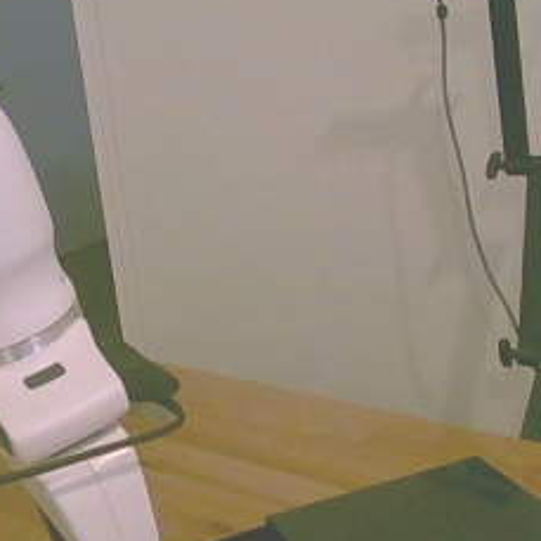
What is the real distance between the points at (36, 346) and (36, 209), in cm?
7.2
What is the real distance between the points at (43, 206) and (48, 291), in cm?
4.5
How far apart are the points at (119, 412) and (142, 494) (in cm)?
4.4
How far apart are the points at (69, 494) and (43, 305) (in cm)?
9.8
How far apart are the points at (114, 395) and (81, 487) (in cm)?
4.7
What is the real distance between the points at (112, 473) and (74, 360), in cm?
6.2
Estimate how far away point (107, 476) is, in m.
0.460
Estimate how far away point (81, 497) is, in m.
0.454
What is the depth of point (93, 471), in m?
0.458
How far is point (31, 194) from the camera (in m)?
0.481
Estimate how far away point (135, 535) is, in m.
0.467
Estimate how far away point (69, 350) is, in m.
0.490
